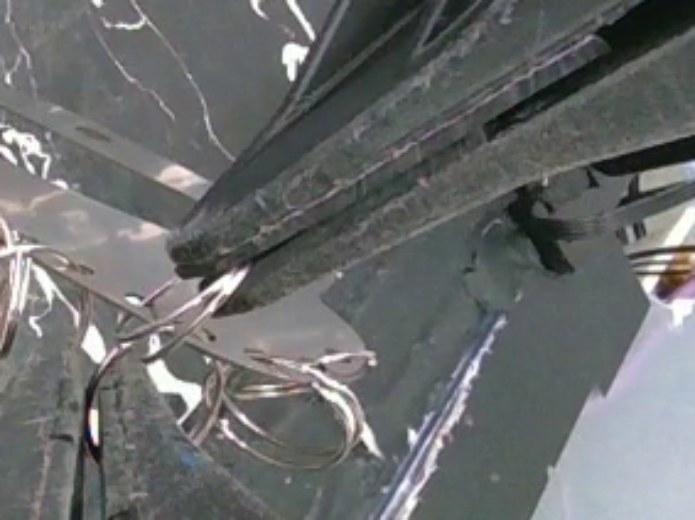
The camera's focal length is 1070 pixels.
Question: Out of point (435, 285) and point (116, 376), which one is the farther away? Tell me briefly.
Answer: Seen from the camera, of point (435, 285) and point (116, 376) the further one is point (435, 285).

Question: how far away is point (534, 290) from point (6, 508)
Tell me briefly.
Answer: The straight-line distance between point (6, 508) and point (534, 290) is 359 mm.

Question: Quick one: depth of point (121, 18)? Tell me briefly.
Answer: Along the camera's viewing axis, point (121, 18) is 296 mm out.

Question: Let me know the depth of point (6, 508). Tell me briefly.
Answer: Along the camera's viewing axis, point (6, 508) is 82 mm out.

Question: Find the depth of point (534, 290). Tell me briefly.
Answer: The distance from the camera to point (534, 290) is 428 mm.

Question: Work out how far point (435, 366) is from the camera's viewpoint. Tell me briefly.
Answer: From where the picture was taken, point (435, 366) is about 376 mm away.

Question: How far back from the lens is point (315, 11)? Tell me briefly.
Answer: Looking through the camera, point (315, 11) is about 363 mm away.

